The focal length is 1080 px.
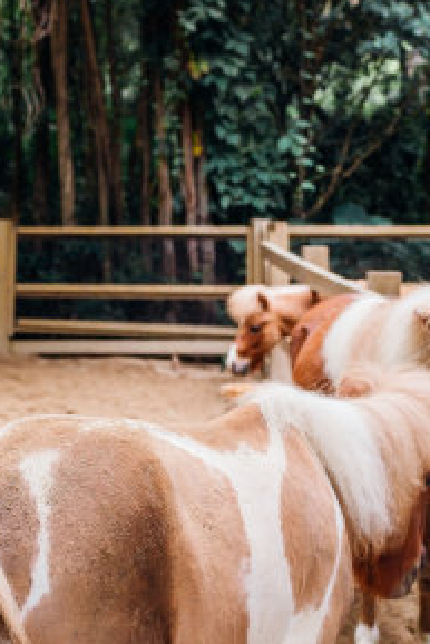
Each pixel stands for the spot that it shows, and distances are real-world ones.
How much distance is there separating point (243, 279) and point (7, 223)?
2227mm

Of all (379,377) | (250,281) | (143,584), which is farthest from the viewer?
(250,281)

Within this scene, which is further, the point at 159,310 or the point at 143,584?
the point at 159,310

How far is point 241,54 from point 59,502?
916cm

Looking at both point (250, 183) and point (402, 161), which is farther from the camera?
point (402, 161)

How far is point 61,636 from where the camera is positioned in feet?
4.89

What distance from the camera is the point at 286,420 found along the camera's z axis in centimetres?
203

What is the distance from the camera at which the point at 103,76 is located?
36.5 feet

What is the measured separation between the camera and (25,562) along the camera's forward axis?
4.91 feet

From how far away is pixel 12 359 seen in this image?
31.0 ft

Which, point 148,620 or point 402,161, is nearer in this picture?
point 148,620

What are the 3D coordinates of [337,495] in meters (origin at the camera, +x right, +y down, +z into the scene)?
(0.23, 0.33, 2.06)

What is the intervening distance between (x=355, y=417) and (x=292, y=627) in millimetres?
445

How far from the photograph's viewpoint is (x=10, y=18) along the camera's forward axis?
1127 cm

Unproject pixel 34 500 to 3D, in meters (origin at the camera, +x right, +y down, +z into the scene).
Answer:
(-0.26, 0.25, 1.55)

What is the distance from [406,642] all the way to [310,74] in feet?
26.1

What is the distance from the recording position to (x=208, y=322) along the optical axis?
9901 mm

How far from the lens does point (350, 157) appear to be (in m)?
12.2

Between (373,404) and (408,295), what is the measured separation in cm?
149

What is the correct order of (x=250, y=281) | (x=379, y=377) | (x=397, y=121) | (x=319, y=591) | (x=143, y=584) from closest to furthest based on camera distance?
1. (x=143, y=584)
2. (x=319, y=591)
3. (x=379, y=377)
4. (x=250, y=281)
5. (x=397, y=121)

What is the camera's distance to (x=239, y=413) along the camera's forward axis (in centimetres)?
204

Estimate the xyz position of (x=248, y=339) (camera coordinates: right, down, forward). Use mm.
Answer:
(175, 93, 5640)

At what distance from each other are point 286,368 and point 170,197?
17.3 feet
